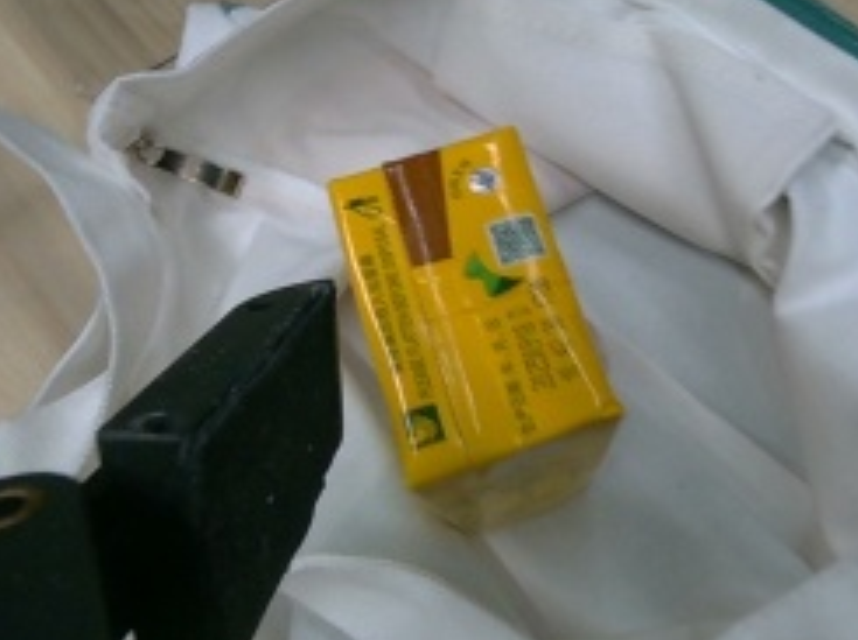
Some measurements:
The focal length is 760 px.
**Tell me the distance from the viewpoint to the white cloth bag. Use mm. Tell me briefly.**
Looks like 251 mm.

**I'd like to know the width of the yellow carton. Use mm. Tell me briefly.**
Roughly 38 mm.

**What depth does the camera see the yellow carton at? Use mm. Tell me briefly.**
139 mm, roughly.

